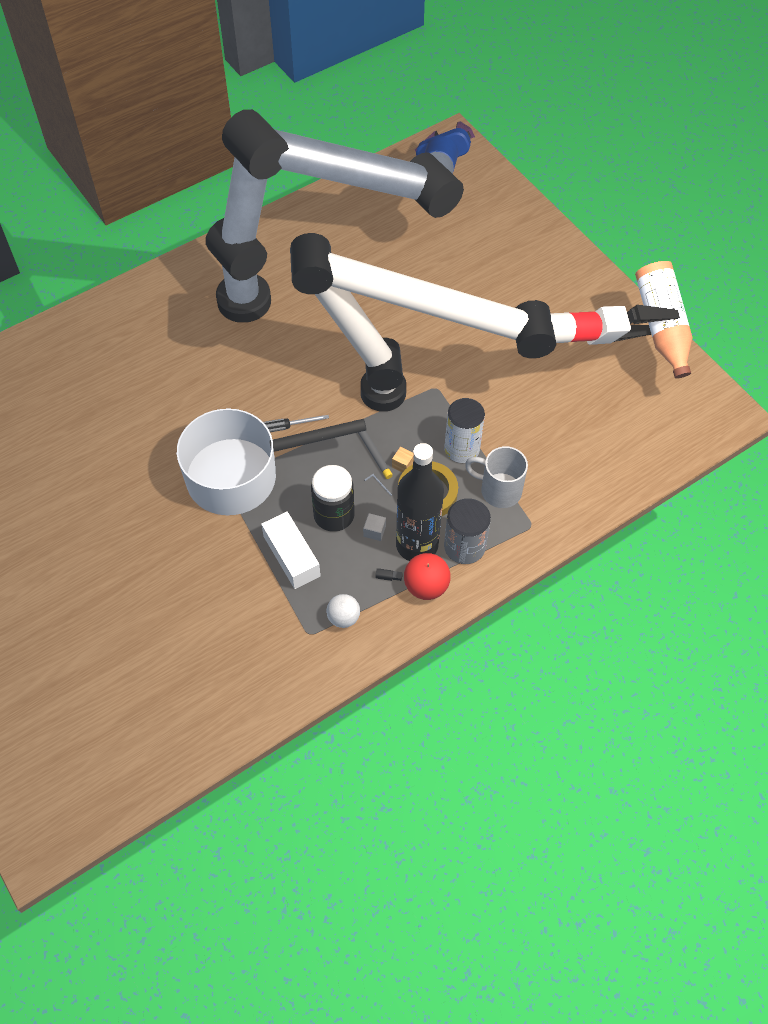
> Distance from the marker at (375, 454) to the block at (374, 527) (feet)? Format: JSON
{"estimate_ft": 0.5}
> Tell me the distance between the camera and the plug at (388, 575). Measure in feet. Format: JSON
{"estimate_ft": 6.5}
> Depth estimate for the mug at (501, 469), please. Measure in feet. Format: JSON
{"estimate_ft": 6.8}
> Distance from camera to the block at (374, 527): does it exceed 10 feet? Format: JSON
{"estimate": false}
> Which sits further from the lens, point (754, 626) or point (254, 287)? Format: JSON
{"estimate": "point (754, 626)"}
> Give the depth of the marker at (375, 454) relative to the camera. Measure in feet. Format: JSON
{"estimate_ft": 6.9}
